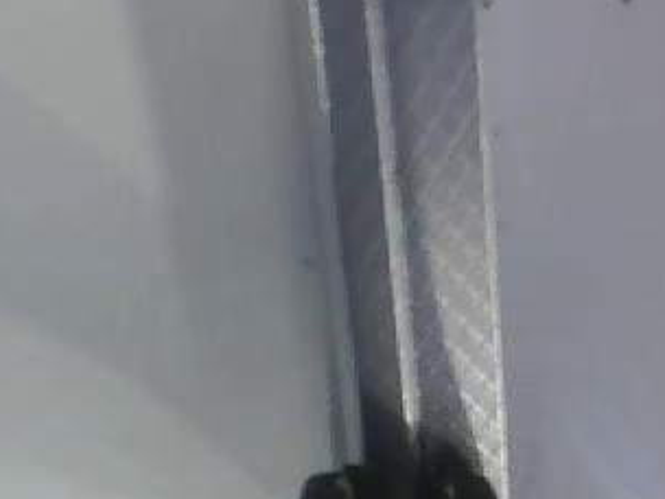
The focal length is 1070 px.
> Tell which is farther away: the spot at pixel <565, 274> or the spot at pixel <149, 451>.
spot at pixel <149, 451>
